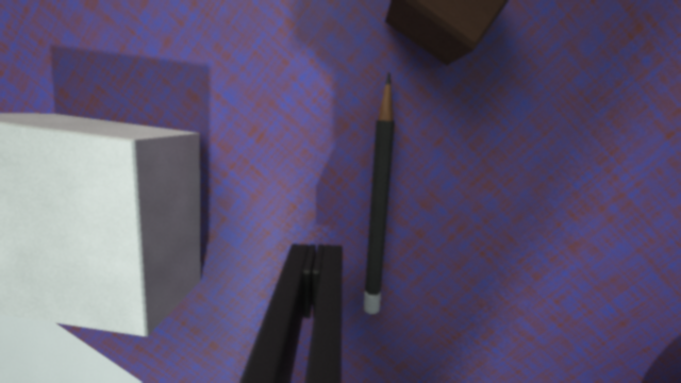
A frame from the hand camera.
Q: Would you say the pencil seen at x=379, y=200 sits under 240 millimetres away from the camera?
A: Yes.
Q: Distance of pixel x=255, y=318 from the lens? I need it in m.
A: 0.138
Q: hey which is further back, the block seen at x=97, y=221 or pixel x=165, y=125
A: pixel x=165, y=125
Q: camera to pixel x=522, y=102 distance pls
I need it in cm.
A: 10.6
